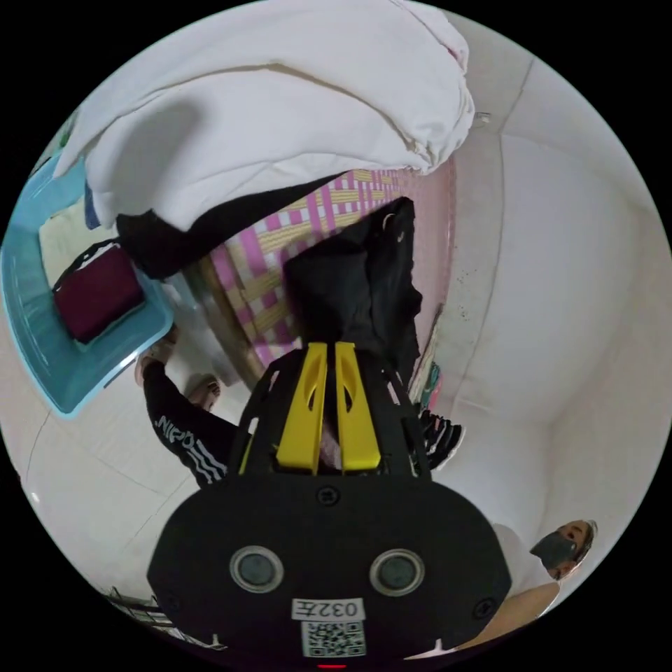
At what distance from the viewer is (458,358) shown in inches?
98.45

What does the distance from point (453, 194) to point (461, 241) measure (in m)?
0.482

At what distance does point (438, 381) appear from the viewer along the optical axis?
2.664 meters

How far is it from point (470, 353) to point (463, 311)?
63.3cm

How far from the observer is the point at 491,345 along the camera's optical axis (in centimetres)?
202.6

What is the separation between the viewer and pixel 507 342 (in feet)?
6.028

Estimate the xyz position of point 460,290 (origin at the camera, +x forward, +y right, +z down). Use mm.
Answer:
(1968, 1421, -591)

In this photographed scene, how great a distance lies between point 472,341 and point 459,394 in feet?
3.695

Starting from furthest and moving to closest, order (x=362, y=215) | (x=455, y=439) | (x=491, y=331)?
(x=491, y=331) > (x=455, y=439) > (x=362, y=215)

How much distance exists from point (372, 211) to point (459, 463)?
3241mm

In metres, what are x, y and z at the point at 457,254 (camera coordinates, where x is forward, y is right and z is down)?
(1.747, 1.284, -0.933)

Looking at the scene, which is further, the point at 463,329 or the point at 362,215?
the point at 463,329

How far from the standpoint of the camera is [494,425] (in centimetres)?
239.3

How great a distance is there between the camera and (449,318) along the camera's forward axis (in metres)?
2.259

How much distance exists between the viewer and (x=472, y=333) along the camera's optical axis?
2153 millimetres

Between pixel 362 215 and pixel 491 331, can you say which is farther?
pixel 491 331

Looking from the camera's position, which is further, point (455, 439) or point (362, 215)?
point (455, 439)

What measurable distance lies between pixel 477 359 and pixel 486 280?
3.727ft

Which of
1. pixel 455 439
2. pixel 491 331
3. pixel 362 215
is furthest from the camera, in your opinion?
pixel 491 331

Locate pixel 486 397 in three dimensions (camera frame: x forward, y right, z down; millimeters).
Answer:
(2490, 2336, 857)

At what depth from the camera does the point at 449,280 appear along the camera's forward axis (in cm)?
199.0

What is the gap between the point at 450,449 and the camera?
128.9 cm

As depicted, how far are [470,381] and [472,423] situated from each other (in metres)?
0.722
